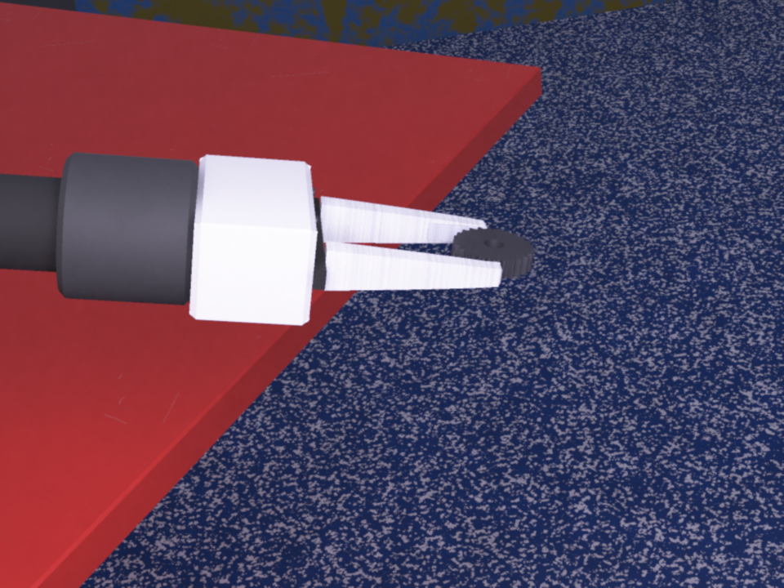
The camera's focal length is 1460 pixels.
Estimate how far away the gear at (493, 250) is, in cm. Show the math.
True span ≈ 4.1 cm
Opposite edges: (453, 237), (531, 264)
Span in pixels = sqrt((531 - 453)^2 + (264 - 237)^2) = 83 px
Depth = focal length * true span / span in pixels = 1460 * 4.1 / 83 = 72.1 cm
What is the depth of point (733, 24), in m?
3.310
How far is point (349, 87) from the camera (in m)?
1.355
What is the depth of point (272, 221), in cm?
66.6
